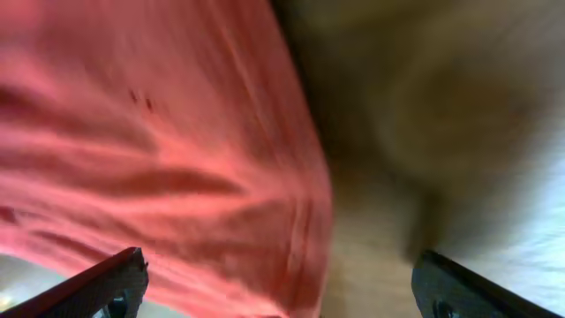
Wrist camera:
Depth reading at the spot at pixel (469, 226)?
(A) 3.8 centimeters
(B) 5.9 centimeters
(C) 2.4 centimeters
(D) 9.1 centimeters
D
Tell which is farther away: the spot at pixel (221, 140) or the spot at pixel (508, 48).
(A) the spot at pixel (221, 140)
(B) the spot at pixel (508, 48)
A
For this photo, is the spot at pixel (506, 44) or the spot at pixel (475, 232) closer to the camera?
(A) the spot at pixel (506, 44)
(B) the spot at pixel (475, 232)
A
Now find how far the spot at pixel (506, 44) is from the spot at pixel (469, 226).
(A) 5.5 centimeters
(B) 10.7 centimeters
A
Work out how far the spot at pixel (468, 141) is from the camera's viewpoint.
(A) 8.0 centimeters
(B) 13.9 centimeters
A
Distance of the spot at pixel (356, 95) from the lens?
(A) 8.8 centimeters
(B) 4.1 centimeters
A
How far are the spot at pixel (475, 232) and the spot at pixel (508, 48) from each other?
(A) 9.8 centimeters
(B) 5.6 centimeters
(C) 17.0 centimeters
B
